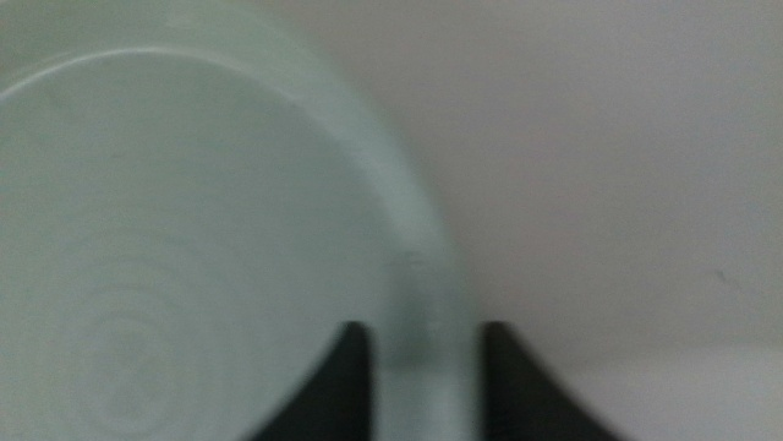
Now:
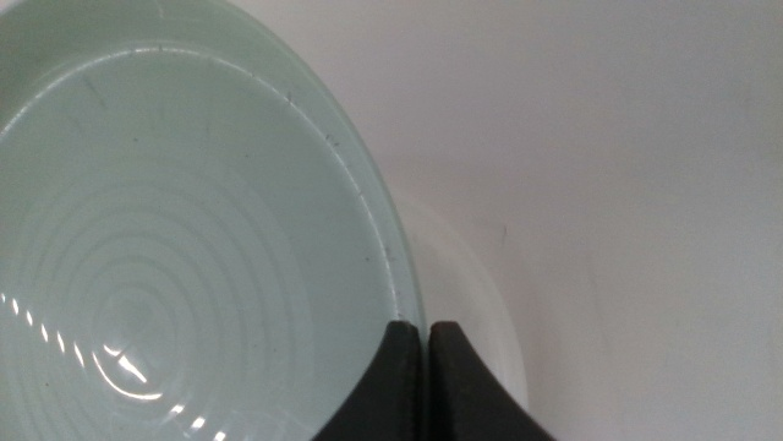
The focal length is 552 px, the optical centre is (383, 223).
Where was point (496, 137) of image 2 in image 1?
out of view
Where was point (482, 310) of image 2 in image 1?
out of view
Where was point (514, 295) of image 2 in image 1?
out of view
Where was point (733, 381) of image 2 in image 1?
out of view
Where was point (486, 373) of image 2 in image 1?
on the gripper
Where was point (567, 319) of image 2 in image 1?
out of view
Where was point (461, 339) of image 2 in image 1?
on the gripper
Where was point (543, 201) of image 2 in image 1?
out of view
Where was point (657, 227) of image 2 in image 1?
out of view
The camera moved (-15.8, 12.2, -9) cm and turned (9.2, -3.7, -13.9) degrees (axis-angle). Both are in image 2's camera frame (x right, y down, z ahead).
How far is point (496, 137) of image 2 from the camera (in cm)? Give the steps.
In image 1: out of view, so can't triangulate
Estimated depth: about 23.4 cm
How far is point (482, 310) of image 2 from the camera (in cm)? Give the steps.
In image 1: out of view, so can't triangulate
Estimated depth: about 21.7 cm
